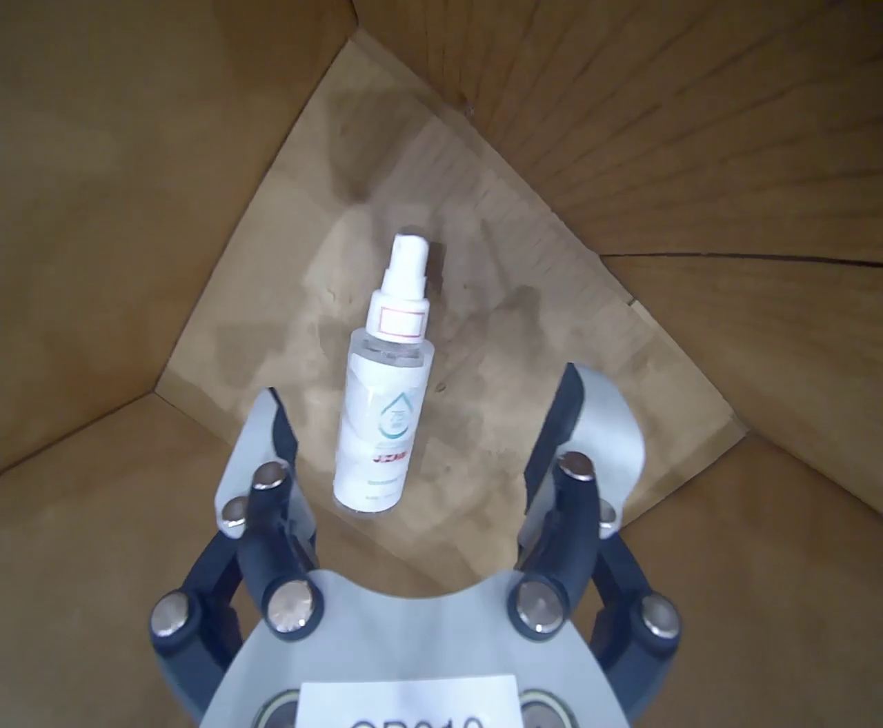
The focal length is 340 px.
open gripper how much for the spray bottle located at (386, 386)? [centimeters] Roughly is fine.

3

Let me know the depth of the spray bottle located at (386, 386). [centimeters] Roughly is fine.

13

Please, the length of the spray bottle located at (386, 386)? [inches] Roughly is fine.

5

